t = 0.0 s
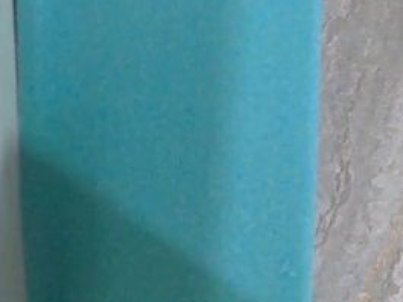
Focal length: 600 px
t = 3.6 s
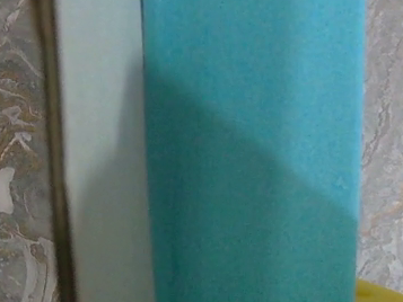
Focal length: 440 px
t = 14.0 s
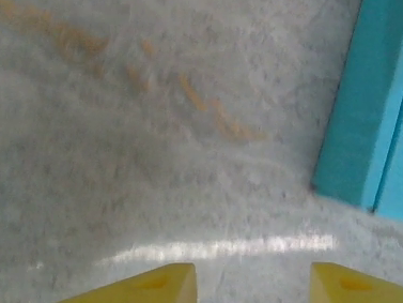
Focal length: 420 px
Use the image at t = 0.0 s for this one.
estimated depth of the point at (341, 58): 18.1 centimeters
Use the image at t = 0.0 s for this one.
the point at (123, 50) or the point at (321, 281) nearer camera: the point at (123, 50)
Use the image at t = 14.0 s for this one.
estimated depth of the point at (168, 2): 11.7 centimeters
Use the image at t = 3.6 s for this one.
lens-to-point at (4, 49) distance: 19.7 centimeters
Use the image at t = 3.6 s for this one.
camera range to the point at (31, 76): 19.8 centimeters
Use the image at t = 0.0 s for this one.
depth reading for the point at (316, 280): 18.5 centimeters
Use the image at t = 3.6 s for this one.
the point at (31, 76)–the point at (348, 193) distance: 17.4 centimeters
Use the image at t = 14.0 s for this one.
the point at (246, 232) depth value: 13.8 centimeters
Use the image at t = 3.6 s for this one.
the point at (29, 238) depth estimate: 21.2 centimeters
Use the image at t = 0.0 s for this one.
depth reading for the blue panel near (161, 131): 5.5 centimeters
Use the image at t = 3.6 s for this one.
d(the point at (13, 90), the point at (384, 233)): 17.1 centimeters
